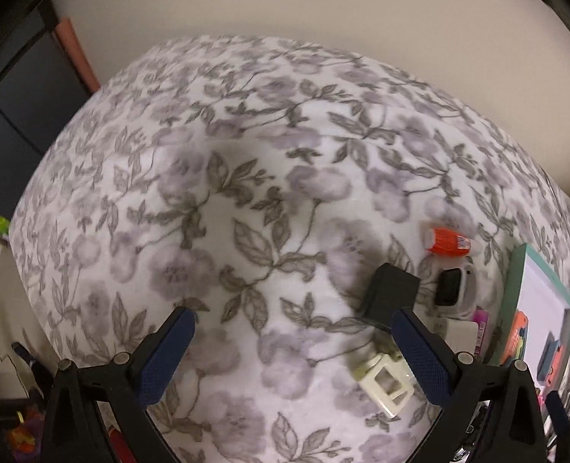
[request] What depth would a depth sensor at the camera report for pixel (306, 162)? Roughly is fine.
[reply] 245 mm
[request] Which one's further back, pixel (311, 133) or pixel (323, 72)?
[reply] pixel (323, 72)
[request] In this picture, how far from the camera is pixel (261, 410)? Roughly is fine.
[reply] 159 mm
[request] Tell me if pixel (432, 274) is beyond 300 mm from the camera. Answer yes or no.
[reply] no
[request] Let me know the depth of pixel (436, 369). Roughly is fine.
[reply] 60 mm
